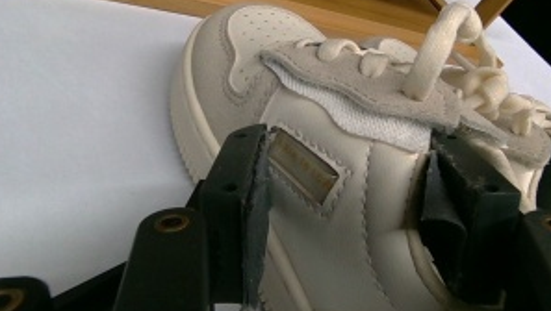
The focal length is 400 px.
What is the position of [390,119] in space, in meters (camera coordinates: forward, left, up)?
(0.082, -0.024, 0.008)

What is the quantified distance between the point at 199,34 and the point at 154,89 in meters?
0.037

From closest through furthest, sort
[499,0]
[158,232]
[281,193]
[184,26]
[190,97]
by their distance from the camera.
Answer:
[158,232], [281,193], [190,97], [184,26], [499,0]

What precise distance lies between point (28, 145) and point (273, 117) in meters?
0.077

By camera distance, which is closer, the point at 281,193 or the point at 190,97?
the point at 281,193

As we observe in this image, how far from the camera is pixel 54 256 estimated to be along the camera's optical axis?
106 millimetres

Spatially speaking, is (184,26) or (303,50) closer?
(303,50)

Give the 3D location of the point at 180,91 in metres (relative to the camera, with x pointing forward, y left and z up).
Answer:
(0.125, 0.029, 0.020)

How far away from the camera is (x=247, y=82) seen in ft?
0.339

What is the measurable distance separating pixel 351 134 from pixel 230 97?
0.038 meters

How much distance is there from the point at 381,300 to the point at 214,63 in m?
0.077

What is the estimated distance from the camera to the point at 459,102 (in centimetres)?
9.6

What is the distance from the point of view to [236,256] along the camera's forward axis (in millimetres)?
75

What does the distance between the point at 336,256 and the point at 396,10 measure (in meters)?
0.284

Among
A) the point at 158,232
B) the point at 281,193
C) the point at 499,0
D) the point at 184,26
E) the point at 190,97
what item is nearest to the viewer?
the point at 158,232

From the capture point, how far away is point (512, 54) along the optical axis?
0.403 meters

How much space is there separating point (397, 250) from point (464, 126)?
0.039 m

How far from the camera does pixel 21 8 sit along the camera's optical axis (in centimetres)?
15.4

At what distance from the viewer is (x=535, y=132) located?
0.387 feet

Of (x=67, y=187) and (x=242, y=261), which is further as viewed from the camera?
(x=67, y=187)

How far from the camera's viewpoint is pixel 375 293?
77 mm

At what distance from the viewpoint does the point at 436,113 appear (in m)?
0.085

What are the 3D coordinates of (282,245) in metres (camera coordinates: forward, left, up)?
(0.092, -0.002, -0.020)
